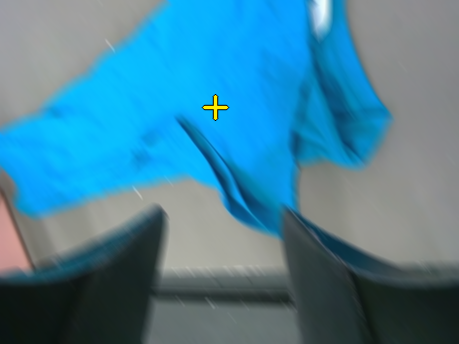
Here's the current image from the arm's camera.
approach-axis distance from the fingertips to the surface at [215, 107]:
13.8 centimetres
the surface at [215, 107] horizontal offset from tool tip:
0.9 centimetres left
